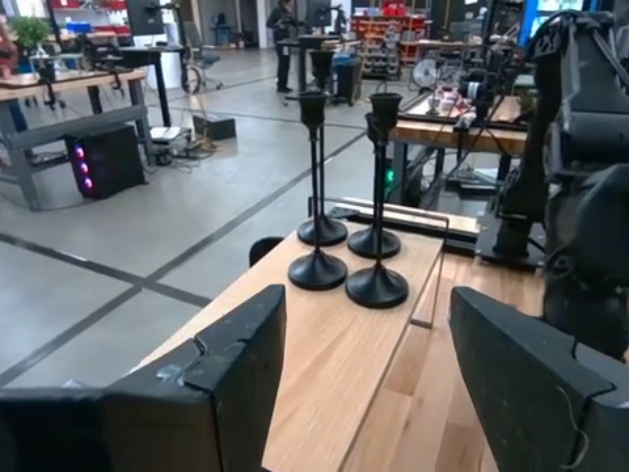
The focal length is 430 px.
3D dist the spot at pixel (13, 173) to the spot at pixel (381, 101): 367 cm
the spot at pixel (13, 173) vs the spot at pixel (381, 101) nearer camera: the spot at pixel (381, 101)
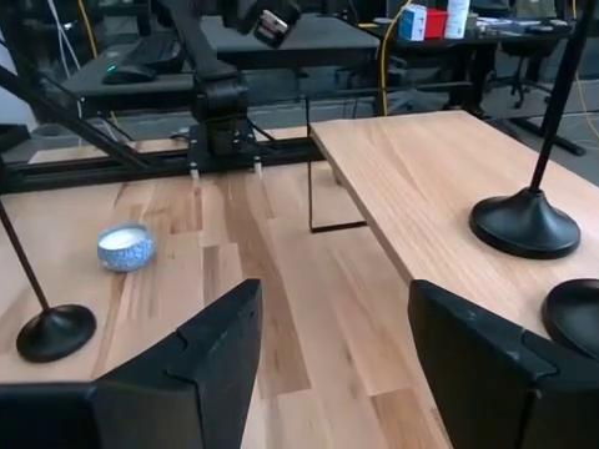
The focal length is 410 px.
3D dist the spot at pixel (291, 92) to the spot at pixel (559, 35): 188 cm
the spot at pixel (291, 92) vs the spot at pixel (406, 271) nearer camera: the spot at pixel (406, 271)
